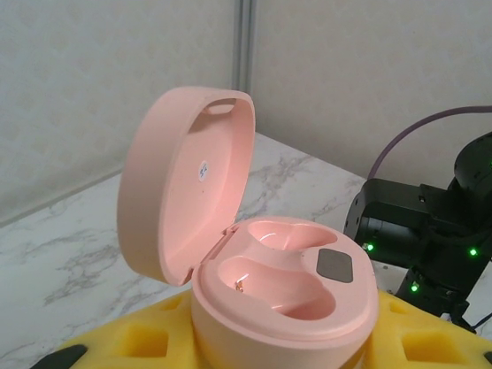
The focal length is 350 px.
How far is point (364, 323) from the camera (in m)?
0.06
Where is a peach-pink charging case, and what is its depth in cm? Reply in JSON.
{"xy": [276, 326], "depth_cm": 5.7}
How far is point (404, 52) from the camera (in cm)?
63.7
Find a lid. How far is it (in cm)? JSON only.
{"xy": [186, 171], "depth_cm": 8.1}
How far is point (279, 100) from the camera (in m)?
0.84
